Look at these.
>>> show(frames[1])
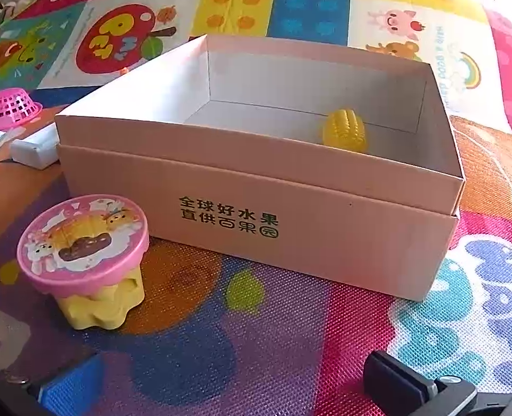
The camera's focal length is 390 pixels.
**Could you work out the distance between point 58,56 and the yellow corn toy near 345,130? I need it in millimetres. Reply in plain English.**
Point 58,56 and the yellow corn toy near 345,130 are 456 millimeters apart.

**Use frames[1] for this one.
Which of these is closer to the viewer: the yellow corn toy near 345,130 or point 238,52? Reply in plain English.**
Comparing the yellow corn toy near 345,130 and point 238,52, the smaller distance from the camera belongs to the yellow corn toy near 345,130.

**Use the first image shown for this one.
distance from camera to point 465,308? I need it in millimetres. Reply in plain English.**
The camera sees point 465,308 at a depth of 172 millimeters.

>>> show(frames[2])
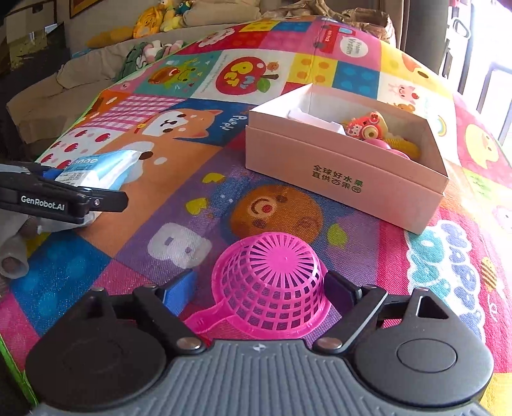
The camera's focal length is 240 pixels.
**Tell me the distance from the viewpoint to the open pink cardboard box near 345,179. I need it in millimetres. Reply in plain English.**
The estimated depth of the open pink cardboard box near 345,179 from the camera is 206 millimeters.

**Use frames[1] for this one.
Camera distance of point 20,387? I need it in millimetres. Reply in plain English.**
The image puts point 20,387 at a depth of 71 millimeters.

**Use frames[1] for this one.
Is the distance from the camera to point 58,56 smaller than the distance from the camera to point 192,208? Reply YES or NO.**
NO

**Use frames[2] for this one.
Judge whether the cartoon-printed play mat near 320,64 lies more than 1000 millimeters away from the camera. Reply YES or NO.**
NO

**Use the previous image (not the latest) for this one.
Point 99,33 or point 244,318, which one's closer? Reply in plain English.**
In the depth comparison of point 244,318 and point 99,33, the closer one is point 244,318.

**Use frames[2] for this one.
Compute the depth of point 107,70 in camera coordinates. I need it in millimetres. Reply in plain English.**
Point 107,70 is at a depth of 1261 millimeters.

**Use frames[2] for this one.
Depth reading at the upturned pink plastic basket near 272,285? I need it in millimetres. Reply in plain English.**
Seen from the camera, the upturned pink plastic basket near 272,285 lies at a depth of 115 millimeters.

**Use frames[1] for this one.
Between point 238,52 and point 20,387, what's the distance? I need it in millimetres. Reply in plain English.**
The Euclidean distance from point 238,52 to point 20,387 measures 321 millimeters.

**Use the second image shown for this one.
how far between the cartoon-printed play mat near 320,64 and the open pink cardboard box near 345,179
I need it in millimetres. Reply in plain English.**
The direct distance between the cartoon-printed play mat near 320,64 and the open pink cardboard box near 345,179 works out to 401 millimeters.

